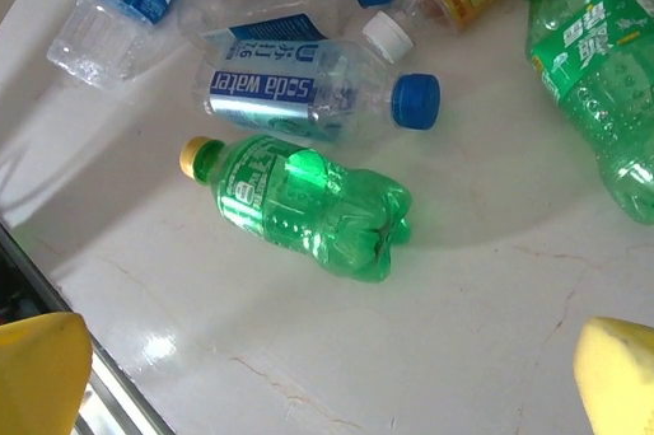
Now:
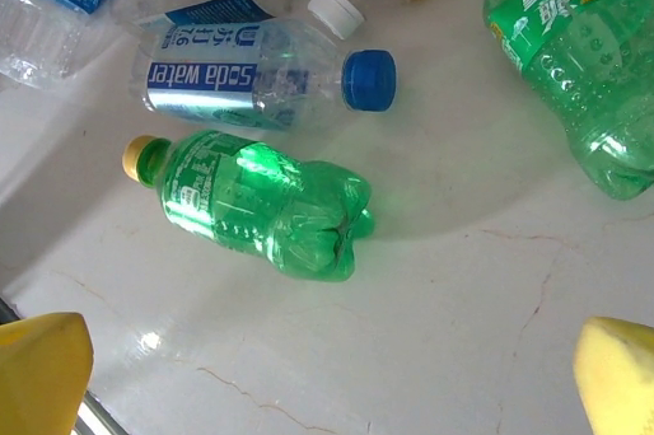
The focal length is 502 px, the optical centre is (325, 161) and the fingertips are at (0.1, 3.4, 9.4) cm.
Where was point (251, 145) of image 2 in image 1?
[302, 151]
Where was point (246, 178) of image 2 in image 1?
[292, 182]
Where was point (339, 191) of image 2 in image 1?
[382, 197]
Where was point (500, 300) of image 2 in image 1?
[525, 312]
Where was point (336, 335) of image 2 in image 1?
[367, 334]
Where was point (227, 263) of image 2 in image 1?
[267, 259]
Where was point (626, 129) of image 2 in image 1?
[653, 158]
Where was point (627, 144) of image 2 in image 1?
out of view
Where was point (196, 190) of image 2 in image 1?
[252, 185]
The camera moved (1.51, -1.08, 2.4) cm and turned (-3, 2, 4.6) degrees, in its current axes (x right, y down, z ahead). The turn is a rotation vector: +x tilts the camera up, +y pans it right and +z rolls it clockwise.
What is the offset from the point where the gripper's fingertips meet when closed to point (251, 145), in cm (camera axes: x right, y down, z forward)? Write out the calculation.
Same point in image 1: (302, 151)
Lens distortion: small
Without the rotation = (302, 151) rotated by (3, -2, -4.6) degrees = (283, 127)
Disparity in x = 283 - 251 = 32 px
Pixels from centre = 283 - 325 = -42 px
Depth = (focal length * move right - pixels from centre * move ahead) / disparity = (502 * 1.51 - (-42) * 2.4) / 32 = (758.02 - (-100.8)) / 32 = 858.82 / 32 = 26.8 cm
Right of the camera = (x - centre x) * depth / focal length = (251 - 325) * 26.8 / 502 = -4.0 cm
Down from the camera = (y - centre y) * depth / focal length = (145 - 161) * 26.8 / 502 = -0.9 cm
From the fingertips = (right, down, depth) - fingertips = (-4.0, -0.9, 26.8) - (0.1, 3.4, 9.4) = (-4.1, -4.3, 17.4) cm
Would the fingertips close on that exact spot? no
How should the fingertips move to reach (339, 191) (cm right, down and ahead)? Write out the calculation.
Same point in image 1: (382, 197)
Lens distortion: small
Without the rotation = (382, 197) rotated by (3, -2, -4.6) degrees = (366, 167)
Disparity in x = 366 - 339 = 27 px
Pixels from centre = 366 - 325 = 41 px
Depth = (focal length * move right - pixels from centre * move ahead) / disparity = (502 * 1.51 - 41 * 2.4) / 27 = (758.02 - 98.4) / 27 = 659.62 / 27 = 24.4 cm
Right of the camera = (x - centre x) * depth / focal length = (339 - 325) * 24.4 / 502 = 0.7 cm
Down from the camera = (y - centre y) * depth / focal length = (191 - 161) * 24.4 / 502 = 1.5 cm
From the fingertips = (right, down, depth) - fingertips = (0.7, 1.5, 24.4) - (0.1, 3.4, 9.4) = (0.6, -1.9, 15.0) cm
Would the fingertips close on that exact spot? no
